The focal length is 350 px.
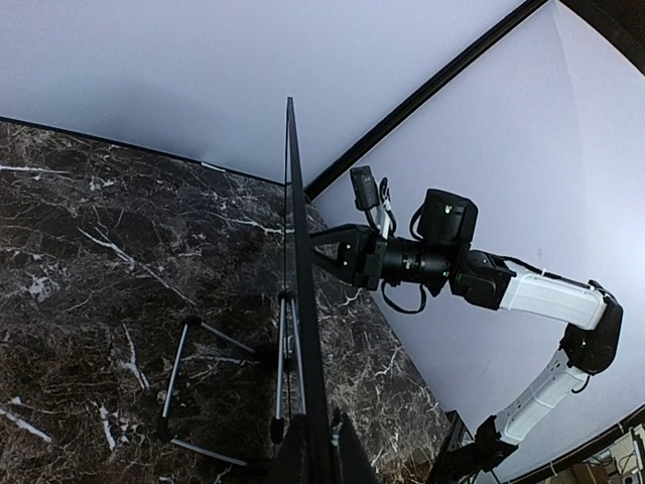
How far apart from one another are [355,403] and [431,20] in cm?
77.7

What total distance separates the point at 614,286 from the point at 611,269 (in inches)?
1.63

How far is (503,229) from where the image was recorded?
2.443 ft

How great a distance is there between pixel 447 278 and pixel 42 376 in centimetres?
46.2

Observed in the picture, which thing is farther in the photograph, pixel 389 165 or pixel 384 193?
pixel 389 165

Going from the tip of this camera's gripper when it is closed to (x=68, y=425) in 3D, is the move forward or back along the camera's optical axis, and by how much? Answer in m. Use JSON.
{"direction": "forward", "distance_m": 0.110}

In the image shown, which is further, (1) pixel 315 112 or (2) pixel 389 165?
(2) pixel 389 165

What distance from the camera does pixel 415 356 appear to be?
0.85 meters

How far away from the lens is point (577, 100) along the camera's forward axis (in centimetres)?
63.1

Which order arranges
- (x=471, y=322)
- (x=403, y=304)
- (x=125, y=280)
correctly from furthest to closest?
(x=403, y=304) → (x=471, y=322) → (x=125, y=280)

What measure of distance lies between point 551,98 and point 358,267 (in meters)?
0.71

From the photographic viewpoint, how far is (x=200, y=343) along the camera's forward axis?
36.9cm

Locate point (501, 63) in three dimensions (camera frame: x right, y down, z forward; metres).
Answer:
(0.495, -0.475, 0.733)

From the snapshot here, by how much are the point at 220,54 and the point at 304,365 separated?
1.736 ft

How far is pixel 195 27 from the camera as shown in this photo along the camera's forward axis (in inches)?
16.29

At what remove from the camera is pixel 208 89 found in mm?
529

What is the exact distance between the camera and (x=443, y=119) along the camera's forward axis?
0.82 m

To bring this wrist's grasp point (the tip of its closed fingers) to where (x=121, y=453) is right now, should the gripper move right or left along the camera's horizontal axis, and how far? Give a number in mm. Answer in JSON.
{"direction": "left", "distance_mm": 164}

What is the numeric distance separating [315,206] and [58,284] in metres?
0.80

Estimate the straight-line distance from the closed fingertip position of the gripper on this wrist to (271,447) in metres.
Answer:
0.31

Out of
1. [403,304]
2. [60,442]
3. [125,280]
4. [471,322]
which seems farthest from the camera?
[403,304]

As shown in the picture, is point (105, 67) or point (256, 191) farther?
point (256, 191)

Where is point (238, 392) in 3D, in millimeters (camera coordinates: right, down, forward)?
(-86, 170, 364)

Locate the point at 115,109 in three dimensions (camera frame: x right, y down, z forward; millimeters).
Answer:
(-309, -209, 451)

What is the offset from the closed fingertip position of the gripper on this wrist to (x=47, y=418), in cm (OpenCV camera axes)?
(-21.3, 8.5, 10.0)

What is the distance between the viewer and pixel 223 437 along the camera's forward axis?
309 mm

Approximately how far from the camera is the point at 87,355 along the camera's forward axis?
25.5cm
